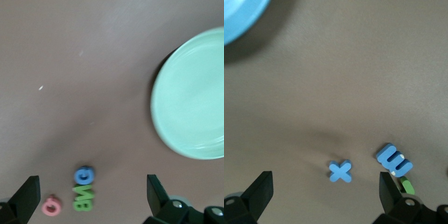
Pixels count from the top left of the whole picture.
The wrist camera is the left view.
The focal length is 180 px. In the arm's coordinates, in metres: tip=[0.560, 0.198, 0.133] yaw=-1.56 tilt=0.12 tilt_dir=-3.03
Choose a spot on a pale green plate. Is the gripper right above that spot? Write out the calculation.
Pale green plate: pixel (205, 92)
Where the gripper would land: (96, 128)
Offset right in the picture ≈ 0.177 m
Offset up in the picture ≈ 0.058 m
Picture right, in the arm's axes = (cos(yaw), sin(yaw)) = (cos(-1.56), sin(-1.56)) = (0.011, -1.000)
Picture up, in the arm's axes = (-sin(yaw), cos(yaw)) = (1.000, 0.011)
Move = offset right × picture right + offset up × picture up = 0.177 × (0.011, -1.000) + 0.058 × (1.000, 0.011) = (0.060, -0.176) m
Target = tip + move = (0.560, 0.198) + (0.060, -0.176) = (0.620, 0.022) m
Distance to move = √(0.060² + (-0.176)²) = 0.186 m
Lined up (within 0.02 m)? 0.186 ≥ 0.02, so no
